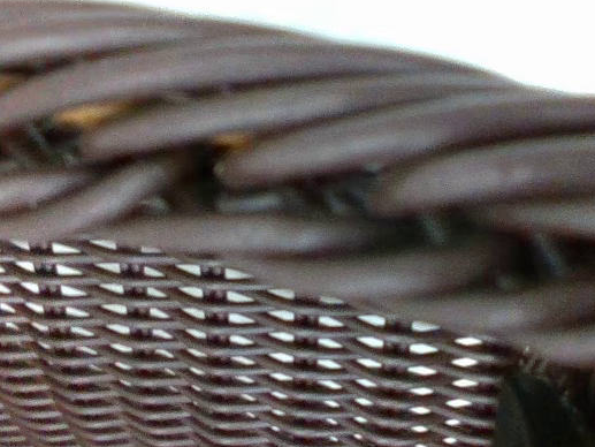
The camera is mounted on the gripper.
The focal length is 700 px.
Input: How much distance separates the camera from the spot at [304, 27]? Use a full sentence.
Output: Looking through the camera, the spot at [304, 27] is about 21.1 centimetres away.
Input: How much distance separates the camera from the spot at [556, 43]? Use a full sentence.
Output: Looking through the camera, the spot at [556, 43] is about 18.5 centimetres away.
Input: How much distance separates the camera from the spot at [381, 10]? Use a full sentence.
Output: Looking through the camera, the spot at [381, 10] is about 19.9 centimetres away.
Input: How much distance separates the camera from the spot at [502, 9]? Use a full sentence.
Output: Looking through the camera, the spot at [502, 9] is about 18.6 centimetres away.
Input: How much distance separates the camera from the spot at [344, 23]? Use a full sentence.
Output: Looking through the camera, the spot at [344, 23] is about 20.5 centimetres away.
